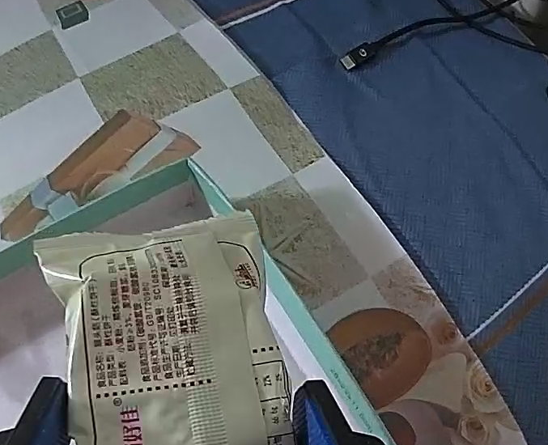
more distant of the point at [57, 106] / the point at [122, 260]: The point at [57, 106].
farther of the point at [91, 395] and the point at [119, 125]: The point at [119, 125].
depth reading for the point at [490, 114]: 0.259 meters.
